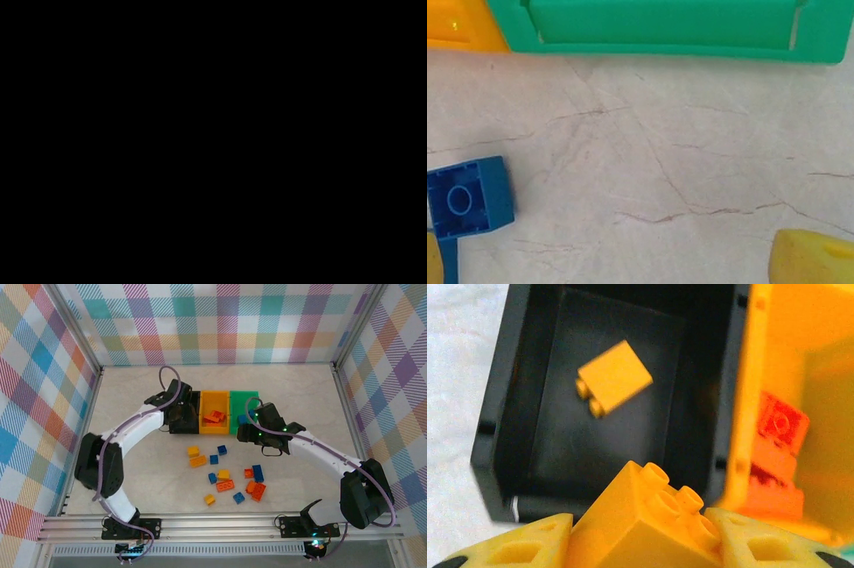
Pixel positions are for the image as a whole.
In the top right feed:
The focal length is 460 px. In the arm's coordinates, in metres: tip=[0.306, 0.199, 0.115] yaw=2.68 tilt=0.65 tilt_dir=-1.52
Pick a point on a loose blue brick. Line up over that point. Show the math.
Loose blue brick: pixel (468, 198)
Going straight down, the gripper lands at: (690, 190)
Offset right in the image ≈ -0.099 m
Offset up in the image ≈ -0.005 m
Image right, in the arm's axes = (cos(yaw), sin(yaw)) = (cos(2.68), sin(2.68)) = (-0.895, 0.445)
Image up, in the arm's axes = (-sin(yaw), cos(yaw)) = (-0.445, -0.895)
Move = offset right · image right + offset up · image up = -0.099 · (-0.895, 0.445) + (-0.005) · (-0.445, -0.895) = (0.091, -0.040) m
Goal = tip + move = (0.306, 0.199) + (0.091, -0.040) = (0.397, 0.159) m
Length of the move = √(0.091² + (-0.040)²) = 0.099 m
Lined up before moving (within 0.02 m)? 0.099 ≥ 0.02, so no
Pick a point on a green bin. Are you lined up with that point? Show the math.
Green bin: pixel (660, 23)
Going straight down, the gripper lands at: (690, 190)
Offset right in the image ≈ -0.001 m
Offset up in the image ≈ 0.061 m
Image right, in the arm's axes = (cos(yaw), sin(yaw)) = (cos(2.68), sin(2.68)) = (-0.895, 0.445)
Image up, in the arm's axes = (-sin(yaw), cos(yaw)) = (-0.445, -0.895)
Move = offset right · image right + offset up · image up = -0.001 · (-0.895, 0.445) + 0.061 · (-0.445, -0.895) = (-0.026, -0.055) m
Goal = tip + move = (0.306, 0.199) + (-0.026, -0.055) = (0.280, 0.144) m
Length of the move = √((-0.026)² + (-0.055)²) = 0.061 m
Lined up (within 0.02 m)? 0.061 ≥ 0.02, so no
